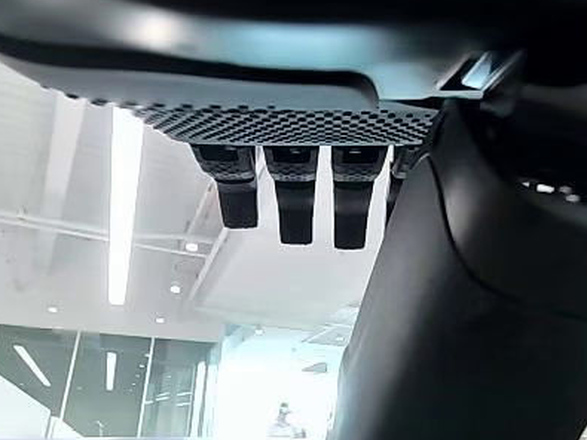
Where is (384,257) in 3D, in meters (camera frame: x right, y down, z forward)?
(0.015, 0.006, 0.072)

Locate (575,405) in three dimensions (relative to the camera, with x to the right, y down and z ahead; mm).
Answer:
(40, 26, 60)

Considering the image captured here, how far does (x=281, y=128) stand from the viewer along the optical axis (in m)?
0.092

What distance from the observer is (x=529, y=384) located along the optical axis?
0.060 meters

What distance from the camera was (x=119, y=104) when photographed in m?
0.075

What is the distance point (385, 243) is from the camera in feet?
0.235

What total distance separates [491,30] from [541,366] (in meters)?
0.044

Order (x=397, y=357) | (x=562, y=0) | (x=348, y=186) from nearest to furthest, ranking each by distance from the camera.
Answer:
(x=562, y=0)
(x=397, y=357)
(x=348, y=186)

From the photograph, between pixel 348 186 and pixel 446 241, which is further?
pixel 348 186

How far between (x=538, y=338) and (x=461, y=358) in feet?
0.035

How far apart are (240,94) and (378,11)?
1.08 inches

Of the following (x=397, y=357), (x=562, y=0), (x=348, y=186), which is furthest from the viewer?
(x=348, y=186)

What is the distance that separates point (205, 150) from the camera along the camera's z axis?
13.5 centimetres

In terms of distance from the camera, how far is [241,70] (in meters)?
0.062

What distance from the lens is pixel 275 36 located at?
5.5 cm

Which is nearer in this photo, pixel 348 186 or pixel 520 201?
pixel 520 201

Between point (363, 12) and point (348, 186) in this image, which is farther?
point (348, 186)

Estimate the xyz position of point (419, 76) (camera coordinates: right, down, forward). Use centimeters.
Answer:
(1.7, -1.9, 6.0)

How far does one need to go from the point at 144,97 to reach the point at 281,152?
0.076m

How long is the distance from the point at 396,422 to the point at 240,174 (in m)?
0.104

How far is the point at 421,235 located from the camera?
6.1cm

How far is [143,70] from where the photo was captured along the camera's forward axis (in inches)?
2.49
